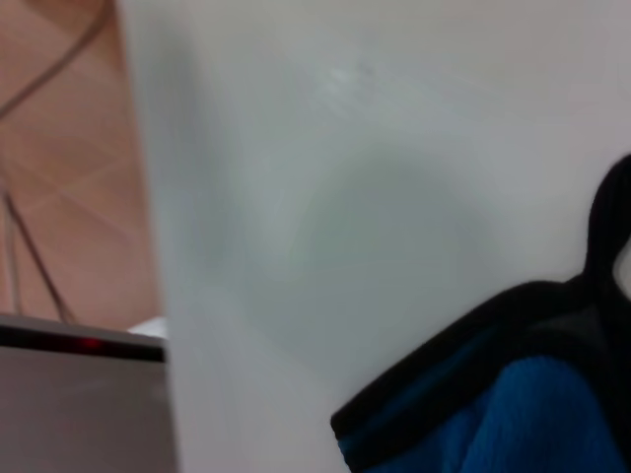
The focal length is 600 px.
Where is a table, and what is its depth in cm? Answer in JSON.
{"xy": [375, 197], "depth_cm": 24.4}
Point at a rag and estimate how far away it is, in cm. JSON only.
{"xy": [537, 415], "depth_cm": 19.7}
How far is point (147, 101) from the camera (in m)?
0.313
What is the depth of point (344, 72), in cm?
26.2
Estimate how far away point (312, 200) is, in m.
0.257
